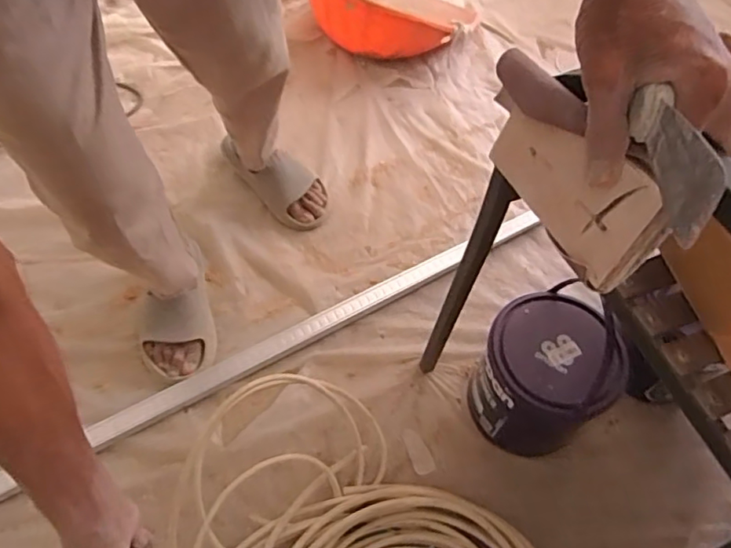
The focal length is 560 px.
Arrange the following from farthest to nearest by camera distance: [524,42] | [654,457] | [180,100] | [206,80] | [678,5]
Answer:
[524,42] → [180,100] → [654,457] → [206,80] → [678,5]

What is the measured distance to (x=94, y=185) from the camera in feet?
1.709

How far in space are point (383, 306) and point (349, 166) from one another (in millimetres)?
347

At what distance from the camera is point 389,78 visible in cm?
130.7

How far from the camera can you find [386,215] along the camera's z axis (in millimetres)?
1106

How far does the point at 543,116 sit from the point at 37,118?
1.326 feet

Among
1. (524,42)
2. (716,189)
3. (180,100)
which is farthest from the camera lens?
(524,42)

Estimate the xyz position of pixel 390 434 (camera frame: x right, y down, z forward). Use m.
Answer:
(0.039, 0.249, 0.872)

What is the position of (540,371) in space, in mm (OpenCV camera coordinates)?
(228, 128, 733)

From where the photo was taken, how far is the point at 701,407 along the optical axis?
460 millimetres

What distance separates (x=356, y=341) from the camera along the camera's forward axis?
0.957m

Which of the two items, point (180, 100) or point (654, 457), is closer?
point (654, 457)

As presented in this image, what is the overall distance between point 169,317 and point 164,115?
0.510m

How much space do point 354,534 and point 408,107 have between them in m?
0.908

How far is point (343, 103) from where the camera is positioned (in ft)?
4.239

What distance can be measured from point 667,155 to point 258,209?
88.2 centimetres

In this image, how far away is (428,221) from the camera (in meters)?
1.100

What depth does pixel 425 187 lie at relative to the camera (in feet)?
3.742

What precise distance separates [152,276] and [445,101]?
2.718 feet

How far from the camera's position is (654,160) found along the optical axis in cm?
30.1

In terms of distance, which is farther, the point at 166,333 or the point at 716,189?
the point at 166,333

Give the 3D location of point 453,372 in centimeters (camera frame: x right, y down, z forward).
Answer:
(14.6, 16.4, 93.7)

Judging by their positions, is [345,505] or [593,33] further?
[345,505]
